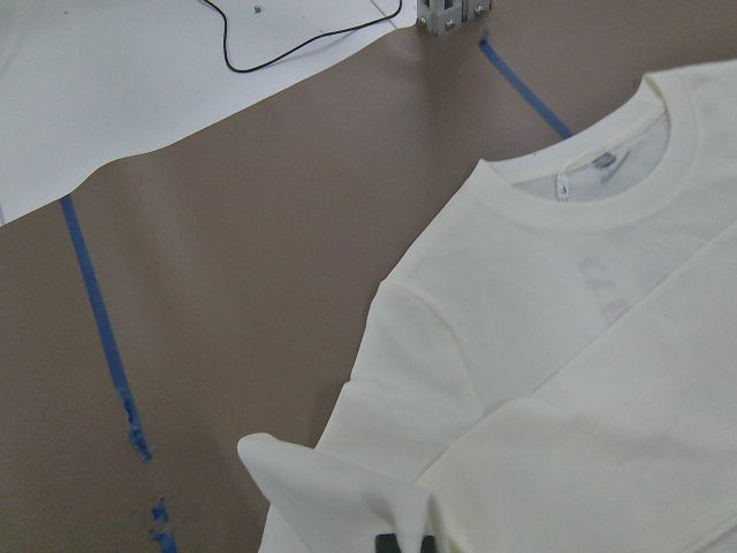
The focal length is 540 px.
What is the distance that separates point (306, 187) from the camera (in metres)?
0.451

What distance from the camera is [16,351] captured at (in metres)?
0.411

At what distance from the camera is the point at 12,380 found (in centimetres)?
40.0

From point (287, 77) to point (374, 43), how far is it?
7.14 inches

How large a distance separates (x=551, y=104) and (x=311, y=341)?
290 millimetres

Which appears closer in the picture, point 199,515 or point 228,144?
point 199,515

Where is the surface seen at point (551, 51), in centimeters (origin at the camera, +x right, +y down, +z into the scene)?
(16.7, -21.0, 49.2)

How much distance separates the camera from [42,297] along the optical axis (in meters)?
0.430

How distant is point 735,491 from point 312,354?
27.3 cm

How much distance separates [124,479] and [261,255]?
0.607 ft

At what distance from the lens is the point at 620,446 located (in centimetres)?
32.8

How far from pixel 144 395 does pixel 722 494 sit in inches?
14.78

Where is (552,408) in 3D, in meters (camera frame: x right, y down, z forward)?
(0.118, 0.083, 0.344)

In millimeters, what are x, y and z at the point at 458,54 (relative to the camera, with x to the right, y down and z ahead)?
(84, -210, 501)

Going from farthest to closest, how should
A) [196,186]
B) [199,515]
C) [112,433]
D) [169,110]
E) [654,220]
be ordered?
[169,110] > [196,186] > [654,220] > [112,433] > [199,515]

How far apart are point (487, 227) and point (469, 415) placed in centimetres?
14.6

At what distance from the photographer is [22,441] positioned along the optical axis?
378mm

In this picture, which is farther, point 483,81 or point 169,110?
point 169,110

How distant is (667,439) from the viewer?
0.327m

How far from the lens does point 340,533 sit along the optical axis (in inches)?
8.52

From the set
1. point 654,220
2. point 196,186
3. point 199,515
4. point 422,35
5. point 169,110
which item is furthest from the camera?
point 169,110

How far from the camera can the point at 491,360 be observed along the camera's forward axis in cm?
36.5

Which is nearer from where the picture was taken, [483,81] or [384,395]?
[384,395]
